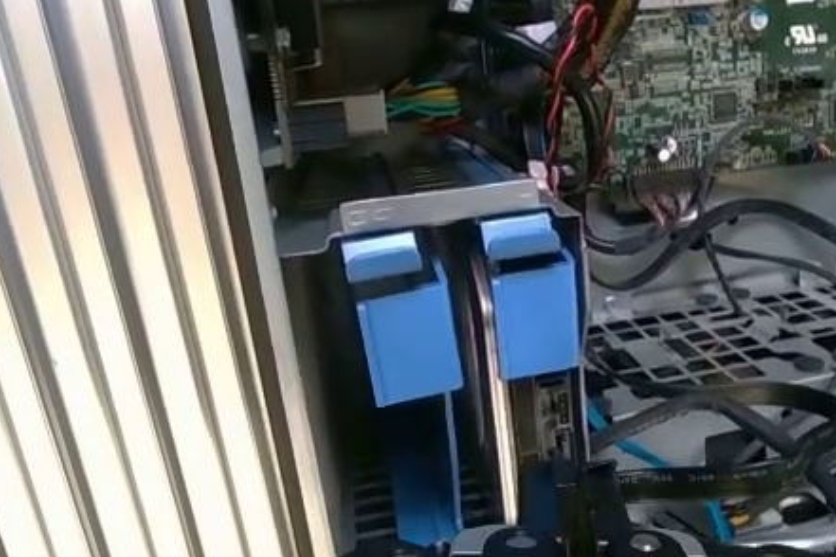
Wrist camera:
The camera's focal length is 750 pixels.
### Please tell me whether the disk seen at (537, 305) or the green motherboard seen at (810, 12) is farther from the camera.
green motherboard

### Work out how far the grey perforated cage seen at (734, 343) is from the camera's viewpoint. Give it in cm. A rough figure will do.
30

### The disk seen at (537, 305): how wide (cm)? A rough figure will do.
2

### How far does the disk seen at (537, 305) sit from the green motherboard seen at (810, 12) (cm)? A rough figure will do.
22

